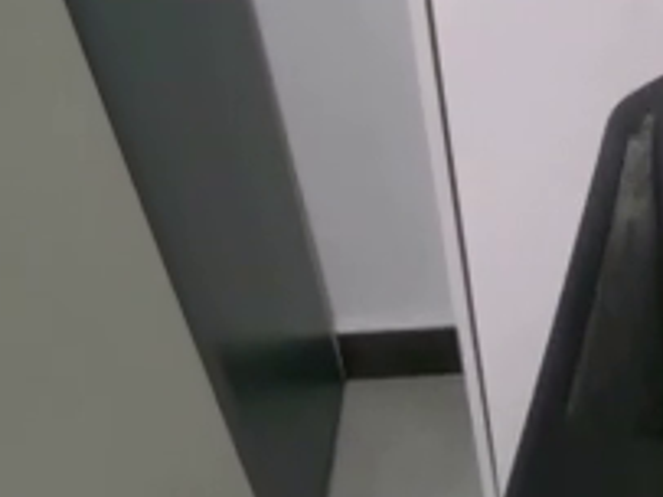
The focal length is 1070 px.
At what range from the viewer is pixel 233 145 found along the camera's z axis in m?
0.826

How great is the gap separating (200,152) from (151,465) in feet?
0.814

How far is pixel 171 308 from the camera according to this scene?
0.740 m

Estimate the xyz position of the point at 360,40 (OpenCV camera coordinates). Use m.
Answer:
(0.024, -0.169, 0.879)

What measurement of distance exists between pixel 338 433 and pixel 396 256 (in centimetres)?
18.7

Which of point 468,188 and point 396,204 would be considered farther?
point 396,204

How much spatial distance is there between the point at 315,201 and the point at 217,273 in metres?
0.228

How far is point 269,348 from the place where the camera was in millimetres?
899

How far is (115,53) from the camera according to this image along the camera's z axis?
0.629m

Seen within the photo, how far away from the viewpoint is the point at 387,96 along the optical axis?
912 mm

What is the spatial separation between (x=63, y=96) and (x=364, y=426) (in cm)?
55.7

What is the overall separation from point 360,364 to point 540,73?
1.956 ft

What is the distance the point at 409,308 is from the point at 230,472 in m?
0.293

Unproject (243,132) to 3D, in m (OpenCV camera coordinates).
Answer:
(-0.064, -0.090, 0.851)

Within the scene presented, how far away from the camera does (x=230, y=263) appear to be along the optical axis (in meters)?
0.816

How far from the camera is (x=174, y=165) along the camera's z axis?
28.02 inches

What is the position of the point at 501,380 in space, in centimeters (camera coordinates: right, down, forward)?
(11.8, 9.2, 75.2)

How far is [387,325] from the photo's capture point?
1.106 meters

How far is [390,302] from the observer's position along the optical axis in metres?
1.084
